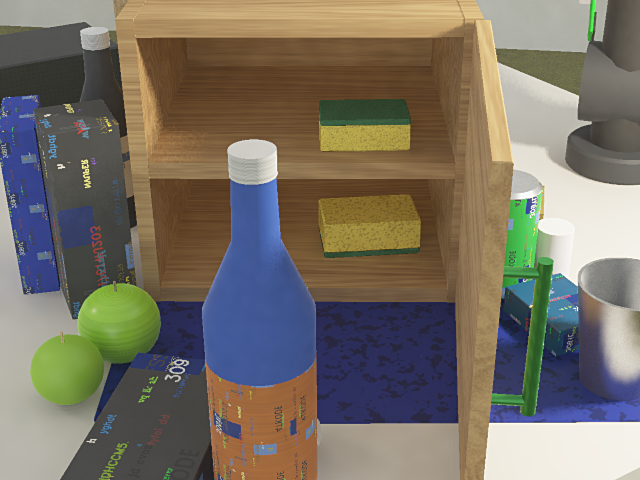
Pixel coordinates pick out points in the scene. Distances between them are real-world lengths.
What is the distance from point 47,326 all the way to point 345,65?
0.473 meters

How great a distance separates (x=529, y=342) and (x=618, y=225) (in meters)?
0.519

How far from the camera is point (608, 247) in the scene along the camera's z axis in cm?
110.9

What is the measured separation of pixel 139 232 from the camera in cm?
97.5

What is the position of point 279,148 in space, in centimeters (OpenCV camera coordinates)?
(-4.0, -9.0, 96.8)

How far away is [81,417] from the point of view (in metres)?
0.850

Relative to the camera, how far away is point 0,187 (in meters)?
1.259

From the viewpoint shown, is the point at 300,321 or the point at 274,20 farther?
the point at 274,20

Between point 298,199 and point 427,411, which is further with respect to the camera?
point 298,199

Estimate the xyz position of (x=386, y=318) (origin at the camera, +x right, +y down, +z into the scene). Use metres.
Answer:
(0.066, 0.078, 0.982)

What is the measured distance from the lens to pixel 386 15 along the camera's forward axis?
879 mm

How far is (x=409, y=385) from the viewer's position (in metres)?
0.885

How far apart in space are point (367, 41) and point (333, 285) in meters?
0.331

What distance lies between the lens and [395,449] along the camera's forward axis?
81.0cm

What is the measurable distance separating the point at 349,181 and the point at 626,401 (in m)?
0.482

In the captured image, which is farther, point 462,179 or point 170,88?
point 170,88

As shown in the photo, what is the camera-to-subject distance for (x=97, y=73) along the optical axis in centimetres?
107.3
